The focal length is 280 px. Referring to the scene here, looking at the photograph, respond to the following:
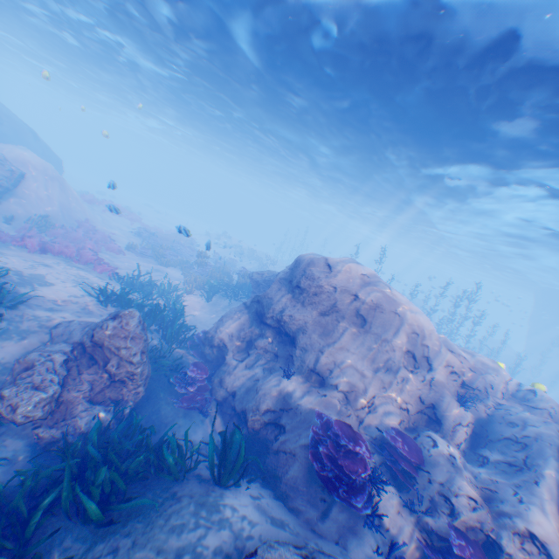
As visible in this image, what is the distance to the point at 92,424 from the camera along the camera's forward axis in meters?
6.43

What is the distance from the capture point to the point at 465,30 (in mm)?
7777

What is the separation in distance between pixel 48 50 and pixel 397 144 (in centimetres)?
3368

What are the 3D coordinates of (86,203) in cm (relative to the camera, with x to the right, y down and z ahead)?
(-1595, -623, 2305)

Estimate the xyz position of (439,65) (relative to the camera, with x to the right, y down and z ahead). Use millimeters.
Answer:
(5354, -7133, 9336)

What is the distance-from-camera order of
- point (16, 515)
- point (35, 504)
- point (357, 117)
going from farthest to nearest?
point (357, 117)
point (35, 504)
point (16, 515)

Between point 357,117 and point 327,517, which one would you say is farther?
point 357,117

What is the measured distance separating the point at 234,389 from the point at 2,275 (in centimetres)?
874

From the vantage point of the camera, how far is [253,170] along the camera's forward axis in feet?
146

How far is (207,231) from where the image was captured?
40812mm

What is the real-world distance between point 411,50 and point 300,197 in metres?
43.2

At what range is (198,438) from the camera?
320 inches

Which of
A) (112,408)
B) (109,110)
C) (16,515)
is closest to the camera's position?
(16,515)

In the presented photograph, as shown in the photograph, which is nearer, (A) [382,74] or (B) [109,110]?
(A) [382,74]

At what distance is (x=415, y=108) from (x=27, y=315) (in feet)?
53.6

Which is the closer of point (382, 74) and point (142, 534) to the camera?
point (142, 534)

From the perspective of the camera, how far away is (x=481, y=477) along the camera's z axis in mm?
6551

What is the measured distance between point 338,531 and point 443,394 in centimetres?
463

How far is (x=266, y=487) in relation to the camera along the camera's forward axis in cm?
657

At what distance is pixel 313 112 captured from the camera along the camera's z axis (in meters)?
16.4

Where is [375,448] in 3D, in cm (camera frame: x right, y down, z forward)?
(249, 440, 728)

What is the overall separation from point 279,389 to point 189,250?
67.1 ft

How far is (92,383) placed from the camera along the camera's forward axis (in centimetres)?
718
